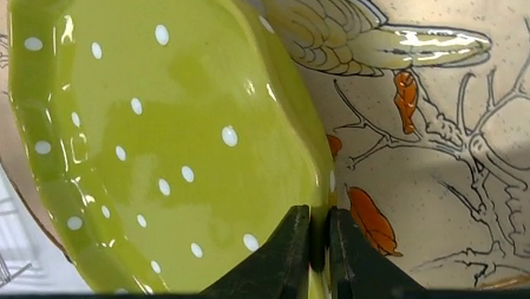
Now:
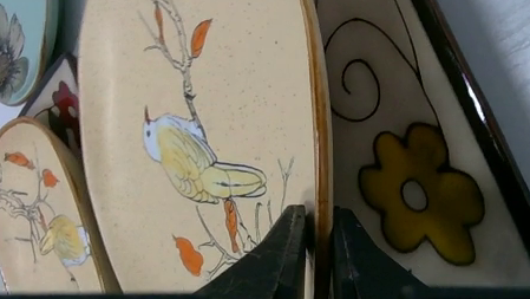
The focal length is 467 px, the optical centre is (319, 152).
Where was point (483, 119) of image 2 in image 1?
out of view
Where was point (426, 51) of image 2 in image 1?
out of view
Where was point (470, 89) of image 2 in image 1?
out of view
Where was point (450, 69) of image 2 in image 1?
out of view
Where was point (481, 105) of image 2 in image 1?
out of view
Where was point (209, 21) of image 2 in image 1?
out of view
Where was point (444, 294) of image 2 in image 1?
on the gripper
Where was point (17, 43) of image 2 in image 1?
out of view
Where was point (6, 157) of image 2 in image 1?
out of view
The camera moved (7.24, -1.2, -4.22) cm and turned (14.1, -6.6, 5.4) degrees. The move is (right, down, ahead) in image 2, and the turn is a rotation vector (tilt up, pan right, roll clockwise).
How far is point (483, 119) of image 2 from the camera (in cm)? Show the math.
Match in image 1: out of view, so can't triangulate
Depth ≈ 12.8 cm
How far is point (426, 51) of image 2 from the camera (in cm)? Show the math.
Match in image 1: out of view, so can't triangulate
Depth ≈ 13.9 cm
